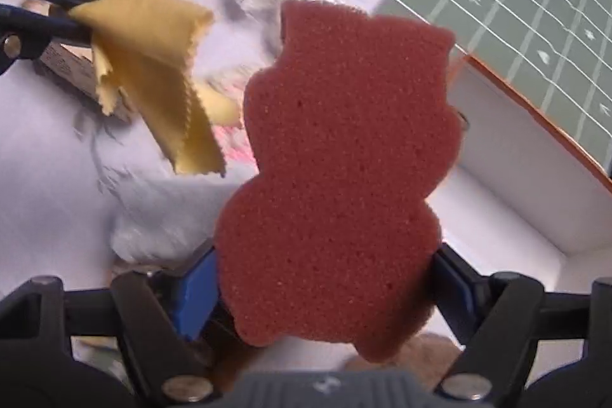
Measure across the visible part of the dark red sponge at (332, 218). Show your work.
Physical size ≈ 10.0 cm
Edges: (311, 339), (368, 16)
Apparent size = √((368 - 311)² + (339 - 16)²) = 328 px
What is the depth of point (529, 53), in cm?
48.1
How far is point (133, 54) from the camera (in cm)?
14.7
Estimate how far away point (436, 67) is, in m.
0.149
